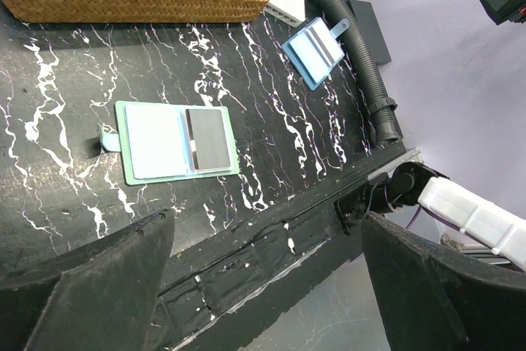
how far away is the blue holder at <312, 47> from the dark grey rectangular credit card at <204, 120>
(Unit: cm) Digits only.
31.4
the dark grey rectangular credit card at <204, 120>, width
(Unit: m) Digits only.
0.055
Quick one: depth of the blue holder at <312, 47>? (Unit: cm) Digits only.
63.1
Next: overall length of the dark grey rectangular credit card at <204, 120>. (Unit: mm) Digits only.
87
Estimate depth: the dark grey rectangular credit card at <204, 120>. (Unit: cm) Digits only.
44.3
